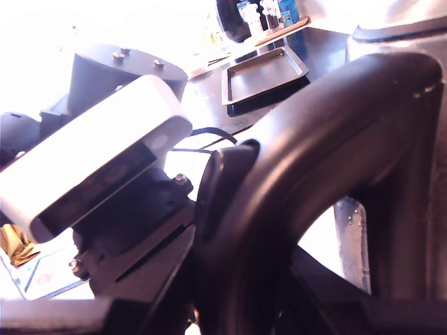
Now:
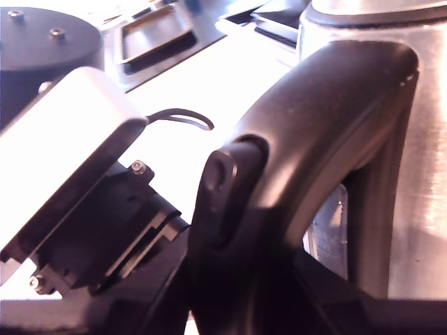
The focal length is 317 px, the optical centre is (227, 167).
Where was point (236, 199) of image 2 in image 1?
moved
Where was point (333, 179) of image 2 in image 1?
moved
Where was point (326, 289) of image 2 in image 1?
on the gripper
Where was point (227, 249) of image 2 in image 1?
moved
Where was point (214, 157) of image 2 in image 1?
moved
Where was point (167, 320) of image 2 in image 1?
on the gripper
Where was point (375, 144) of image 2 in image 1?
moved
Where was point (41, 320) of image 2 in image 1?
on the gripper
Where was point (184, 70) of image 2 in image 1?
hidden
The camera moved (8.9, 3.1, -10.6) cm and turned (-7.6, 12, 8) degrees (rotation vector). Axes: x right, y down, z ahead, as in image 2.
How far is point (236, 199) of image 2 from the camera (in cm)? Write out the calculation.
Same point in image 1: it moved, so can't triangulate
Depth ≈ 7.7 cm
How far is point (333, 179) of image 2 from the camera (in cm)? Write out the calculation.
Same point in image 1: it moved, so can't triangulate
Depth ≈ 8.0 cm
